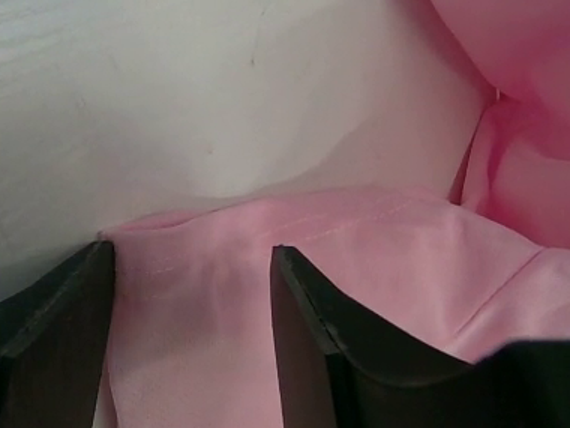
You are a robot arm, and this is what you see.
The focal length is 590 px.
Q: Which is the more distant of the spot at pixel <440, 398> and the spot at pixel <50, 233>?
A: The more distant is the spot at pixel <50, 233>.
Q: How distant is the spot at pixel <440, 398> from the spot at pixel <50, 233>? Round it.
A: Around 5 inches, point to point.
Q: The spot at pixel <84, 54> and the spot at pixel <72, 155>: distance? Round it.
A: About 1 inch, straight-line.
